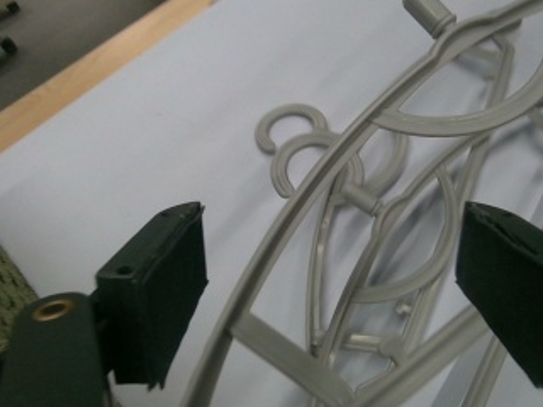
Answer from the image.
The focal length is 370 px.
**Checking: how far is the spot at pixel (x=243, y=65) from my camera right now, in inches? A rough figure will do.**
The spot at pixel (x=243, y=65) sits about 16 inches away.

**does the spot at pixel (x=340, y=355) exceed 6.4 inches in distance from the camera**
Yes

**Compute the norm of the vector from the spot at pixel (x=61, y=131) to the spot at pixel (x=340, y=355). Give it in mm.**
338 millimeters

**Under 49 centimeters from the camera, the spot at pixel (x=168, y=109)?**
Yes

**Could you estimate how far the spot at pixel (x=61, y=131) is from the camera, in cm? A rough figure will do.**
Roughly 38 centimeters.

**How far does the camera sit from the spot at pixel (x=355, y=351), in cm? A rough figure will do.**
Around 23 centimeters.

